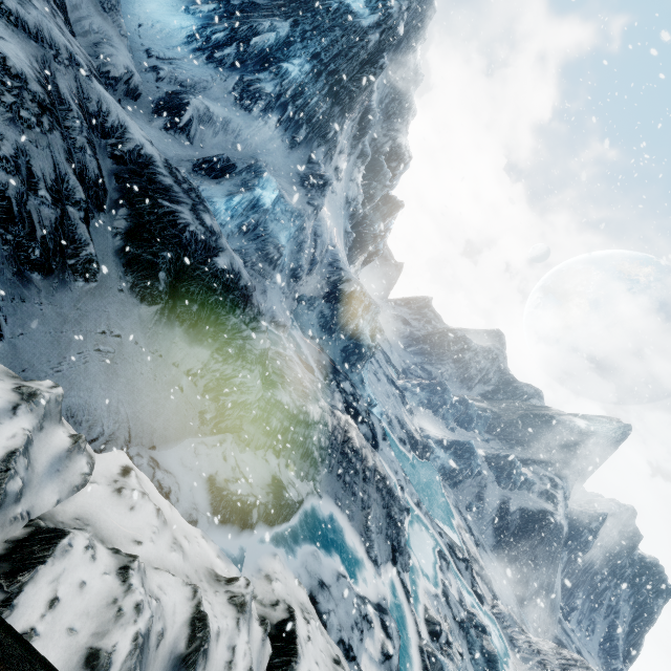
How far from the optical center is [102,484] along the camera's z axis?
5.57 metres

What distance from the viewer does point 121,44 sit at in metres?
16.4

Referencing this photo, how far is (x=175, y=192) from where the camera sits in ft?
32.3

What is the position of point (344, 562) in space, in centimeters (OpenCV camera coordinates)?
(32, 812, 1200)

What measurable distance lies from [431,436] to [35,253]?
50083 millimetres

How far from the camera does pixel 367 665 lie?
30.9 feet

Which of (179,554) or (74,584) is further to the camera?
(179,554)

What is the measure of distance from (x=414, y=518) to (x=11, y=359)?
79.1 ft

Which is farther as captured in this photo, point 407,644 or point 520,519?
point 520,519

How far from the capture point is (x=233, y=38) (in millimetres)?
21000

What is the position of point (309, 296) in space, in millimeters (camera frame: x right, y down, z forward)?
(-1932, -2957, 25234)

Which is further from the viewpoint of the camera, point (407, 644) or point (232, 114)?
point (232, 114)

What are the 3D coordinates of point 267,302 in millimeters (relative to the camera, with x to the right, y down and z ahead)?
(-3694, -1804, 18328)

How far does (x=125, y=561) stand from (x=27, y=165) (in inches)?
276

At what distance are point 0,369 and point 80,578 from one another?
10.9ft

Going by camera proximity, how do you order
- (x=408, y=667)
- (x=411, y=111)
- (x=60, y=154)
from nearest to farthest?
1. (x=60, y=154)
2. (x=408, y=667)
3. (x=411, y=111)

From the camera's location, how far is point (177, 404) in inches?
324

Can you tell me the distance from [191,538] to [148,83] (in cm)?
2215

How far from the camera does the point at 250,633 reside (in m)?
5.98

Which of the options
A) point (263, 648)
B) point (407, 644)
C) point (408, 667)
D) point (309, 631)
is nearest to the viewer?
point (263, 648)

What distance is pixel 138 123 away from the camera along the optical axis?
1611 cm

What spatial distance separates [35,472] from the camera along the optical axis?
14.9ft

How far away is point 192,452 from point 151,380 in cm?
202
